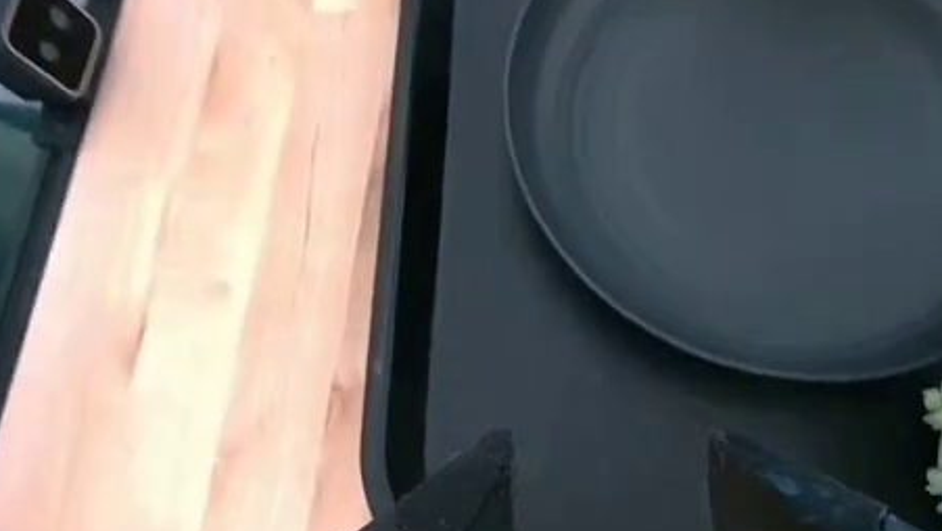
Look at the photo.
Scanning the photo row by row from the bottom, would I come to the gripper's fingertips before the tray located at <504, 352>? Yes.
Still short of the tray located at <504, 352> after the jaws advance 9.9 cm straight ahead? Yes.
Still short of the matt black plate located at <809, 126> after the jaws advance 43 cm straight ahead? No.
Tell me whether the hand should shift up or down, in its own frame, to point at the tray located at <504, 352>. Move down.
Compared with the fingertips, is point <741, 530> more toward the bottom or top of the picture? Point <741, 530> is nearer the bottom of the picture than the fingertips.
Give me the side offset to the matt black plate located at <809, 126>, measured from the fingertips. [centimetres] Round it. About 11 cm right.
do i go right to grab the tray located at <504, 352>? No.
